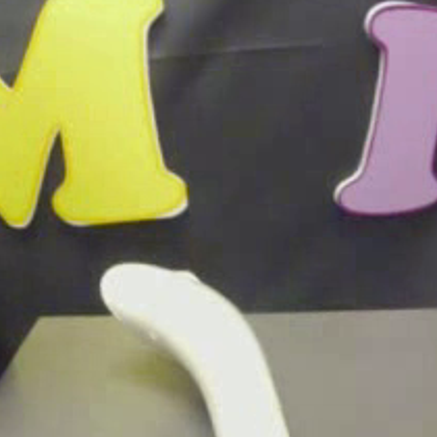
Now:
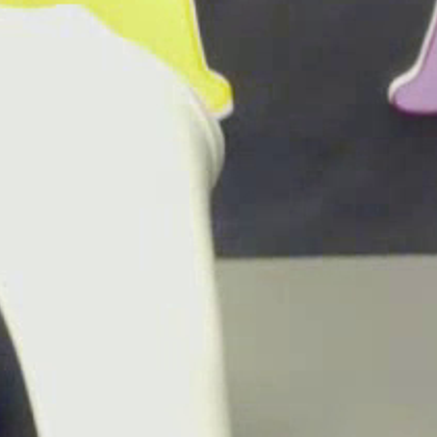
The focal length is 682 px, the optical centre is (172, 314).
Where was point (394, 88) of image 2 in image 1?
[340, 190]
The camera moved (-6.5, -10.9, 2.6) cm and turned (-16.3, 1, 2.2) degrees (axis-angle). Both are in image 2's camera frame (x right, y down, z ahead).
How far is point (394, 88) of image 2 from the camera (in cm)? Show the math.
Match in image 1: (340, 190)
Lens distortion: too large to triangulate
Depth by eye ≈ 67.0 cm
